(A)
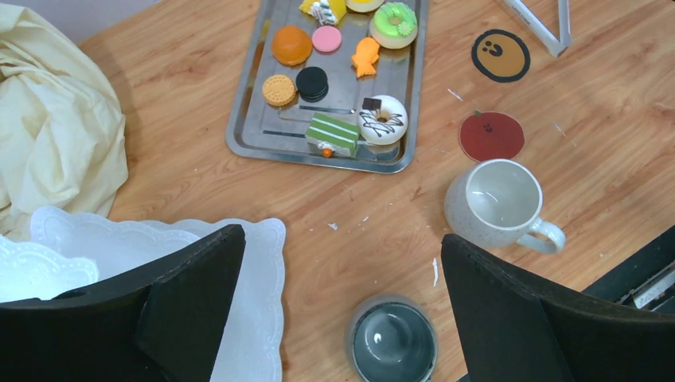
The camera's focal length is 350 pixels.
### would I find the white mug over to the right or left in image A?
right

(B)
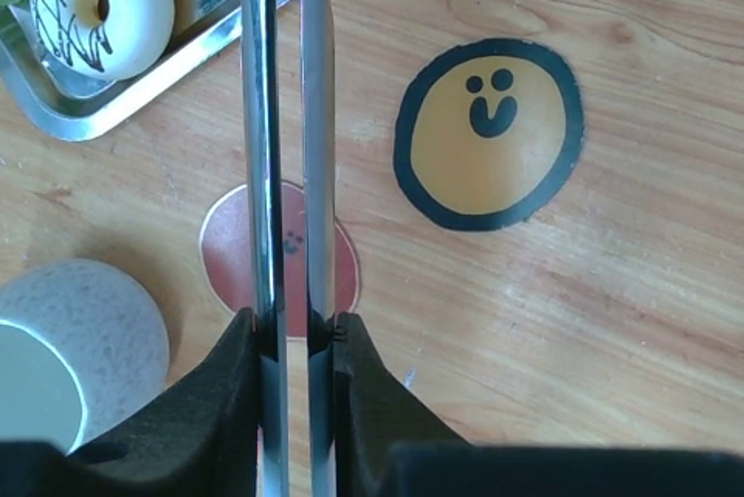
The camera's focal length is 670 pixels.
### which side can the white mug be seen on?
left

